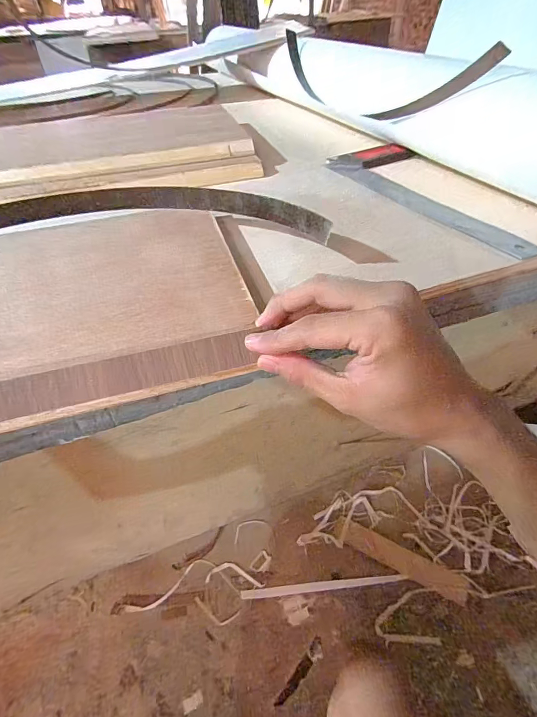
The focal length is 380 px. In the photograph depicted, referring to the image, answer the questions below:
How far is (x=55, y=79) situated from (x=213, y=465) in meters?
0.980

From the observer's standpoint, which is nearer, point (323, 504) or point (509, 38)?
point (509, 38)

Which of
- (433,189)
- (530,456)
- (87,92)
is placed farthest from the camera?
(87,92)

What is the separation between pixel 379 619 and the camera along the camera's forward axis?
0.824 m

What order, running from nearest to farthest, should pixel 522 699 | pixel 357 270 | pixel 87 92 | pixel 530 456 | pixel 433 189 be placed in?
pixel 530 456, pixel 357 270, pixel 433 189, pixel 522 699, pixel 87 92

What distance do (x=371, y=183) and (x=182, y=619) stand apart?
945mm

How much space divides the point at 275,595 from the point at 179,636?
0.226 metres

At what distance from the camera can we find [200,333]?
25.2 cm

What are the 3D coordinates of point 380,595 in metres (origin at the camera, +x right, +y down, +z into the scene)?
(0.259, 0.545, 0.865)

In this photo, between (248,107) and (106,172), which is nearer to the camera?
(106,172)

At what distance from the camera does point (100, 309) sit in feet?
0.910

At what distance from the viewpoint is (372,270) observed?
0.332m

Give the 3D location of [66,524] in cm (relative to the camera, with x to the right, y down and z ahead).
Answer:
(-37.3, 30.5, 69.4)

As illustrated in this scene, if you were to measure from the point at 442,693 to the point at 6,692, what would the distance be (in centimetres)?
88.8

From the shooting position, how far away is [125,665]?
2.615 ft

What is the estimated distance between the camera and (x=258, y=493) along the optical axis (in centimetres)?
88.2

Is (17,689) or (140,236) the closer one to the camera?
(140,236)

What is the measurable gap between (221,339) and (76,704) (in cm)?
94.7

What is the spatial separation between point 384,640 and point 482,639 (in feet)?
0.675

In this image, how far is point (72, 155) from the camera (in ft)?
1.592

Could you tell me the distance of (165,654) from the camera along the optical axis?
80.5 centimetres

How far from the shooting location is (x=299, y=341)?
0.213m

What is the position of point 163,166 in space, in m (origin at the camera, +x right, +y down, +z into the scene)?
(-0.135, -0.247, 0.485)
